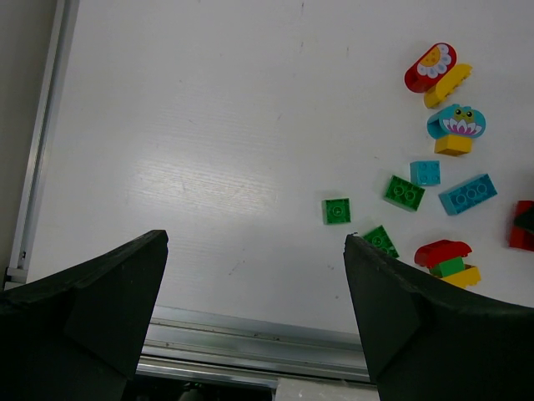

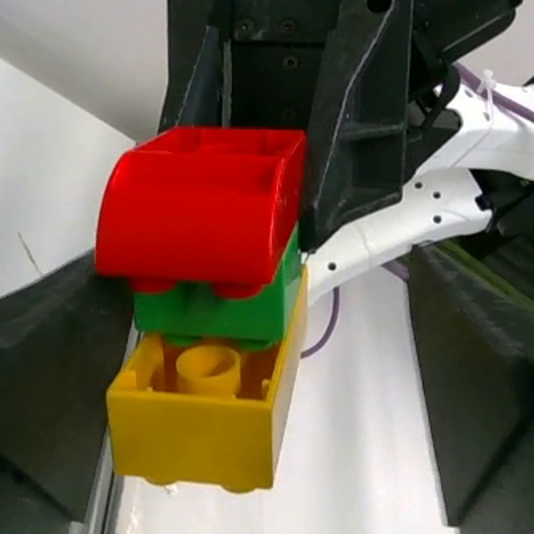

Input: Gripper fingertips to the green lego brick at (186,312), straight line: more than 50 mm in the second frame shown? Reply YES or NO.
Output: NO
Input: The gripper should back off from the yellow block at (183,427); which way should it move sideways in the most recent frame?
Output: Right
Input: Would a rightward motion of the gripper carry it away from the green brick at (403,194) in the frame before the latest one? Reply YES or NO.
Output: NO
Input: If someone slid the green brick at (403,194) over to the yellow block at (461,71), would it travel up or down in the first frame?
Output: Up
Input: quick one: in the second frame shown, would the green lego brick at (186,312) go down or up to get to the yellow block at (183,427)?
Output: Down
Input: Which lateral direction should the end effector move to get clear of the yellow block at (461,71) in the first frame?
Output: Left
